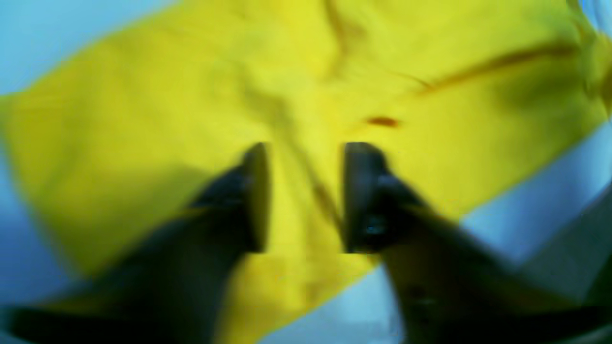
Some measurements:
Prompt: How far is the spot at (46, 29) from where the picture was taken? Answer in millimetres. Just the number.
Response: 146

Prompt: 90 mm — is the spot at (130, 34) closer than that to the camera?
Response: No.

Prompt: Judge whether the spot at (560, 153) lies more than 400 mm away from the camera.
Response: No.

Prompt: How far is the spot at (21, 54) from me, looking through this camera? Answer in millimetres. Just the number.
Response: 146

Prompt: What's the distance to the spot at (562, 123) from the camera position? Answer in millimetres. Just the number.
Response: 175

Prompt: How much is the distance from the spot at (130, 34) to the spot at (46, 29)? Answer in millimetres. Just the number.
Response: 48

